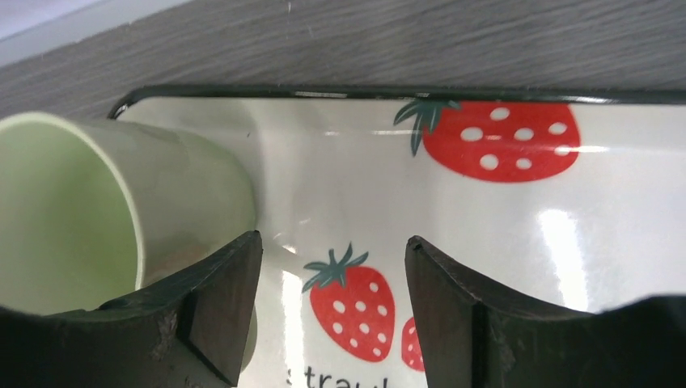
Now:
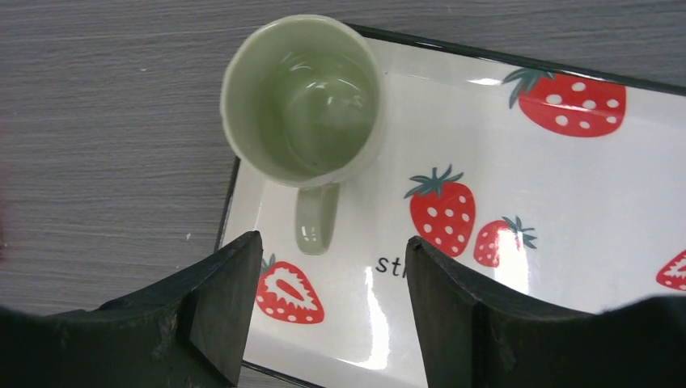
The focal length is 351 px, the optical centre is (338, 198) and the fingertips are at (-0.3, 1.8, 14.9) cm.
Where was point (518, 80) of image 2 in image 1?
[413, 117]
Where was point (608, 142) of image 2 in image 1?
[566, 183]
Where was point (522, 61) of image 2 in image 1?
[410, 91]
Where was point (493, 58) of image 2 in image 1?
[370, 95]
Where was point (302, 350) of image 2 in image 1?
out of view
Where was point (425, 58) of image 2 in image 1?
[290, 109]
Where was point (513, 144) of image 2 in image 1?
[427, 205]
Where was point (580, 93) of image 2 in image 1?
[505, 121]
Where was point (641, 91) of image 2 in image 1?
[593, 107]
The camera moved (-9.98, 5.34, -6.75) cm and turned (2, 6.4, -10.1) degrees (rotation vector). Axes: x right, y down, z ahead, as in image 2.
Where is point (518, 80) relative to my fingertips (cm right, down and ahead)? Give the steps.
In image 1: (413, 117)
Lens distortion: small
Without the rotation = (413, 117) rotated by (-2, -6.4, 10.1) degrees = (384, 142)
Parallax in x = 384 - 518 = -134 px
Pixels from centre = 384 - 338 = 46 px
Depth = (focal length × move right - pixels from centre × move ahead) / parallax = (351 × (-9.98) - 46 × (-6.75)) / (-134) = (-3502.98 - (-310.5)) / (-134) = -3192.48 / (-134) = 23.8 cm
Right of the camera = (x - centre x) × depth / focal length = (518 - 338) × 23.8 / 351 = 12.2 cm
Down from the camera = (y - centre y) × depth / focal length = (80 - 198) × 23.8 / 351 = -8.0 cm
From the fingertips = (right, down, depth) - fingertips = (12.2, -8.0, 23.8) - (-0.3, 1.8, 14.9) = (12.5, -9.8, 8.9) cm
Between the fingers? no
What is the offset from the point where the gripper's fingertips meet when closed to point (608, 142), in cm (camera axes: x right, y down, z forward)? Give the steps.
In image 1: (566, 183)
Lens distortion: small
Without the rotation = (566, 183) rotated by (-2, -6.4, 10.1) degrees = (512, 230)
Parallax in x = 512 - 608 = -96 px
Pixels from centre = 512 - 338 = 174 px
Depth = (focal length × move right - pixels from centre × move ahead) / parallax = (351 × (-9.98) - 174 × (-6.75)) / (-96) = (-3502.98 - (-1174.5)) / (-96) = -2328.48 / (-96) = 24.3 cm
Right of the camera ≈ 19.0 cm
Down from the camera ≈ -3.9 cm
From the fingertips = (right, down, depth) - fingertips = (19.0, -3.9, 24.3) - (-0.3, 1.8, 14.9) = (19.3, -5.7, 9.4) cm
Between the fingers? no
